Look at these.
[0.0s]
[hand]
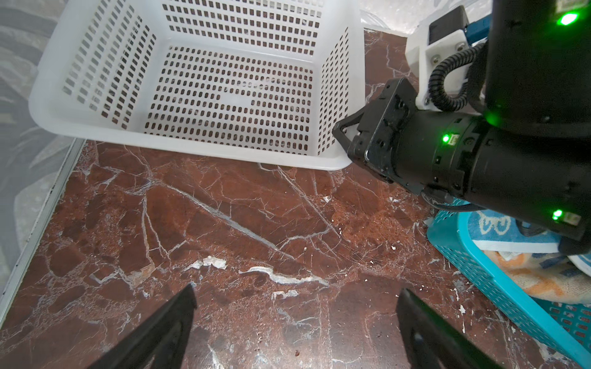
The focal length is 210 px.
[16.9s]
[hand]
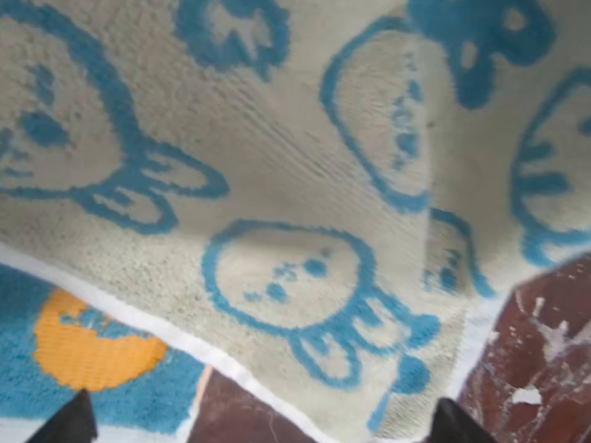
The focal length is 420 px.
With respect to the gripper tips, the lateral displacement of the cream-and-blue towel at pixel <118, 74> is 1.3 in left.
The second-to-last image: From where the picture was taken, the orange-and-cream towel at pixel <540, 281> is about 11.7 in away.
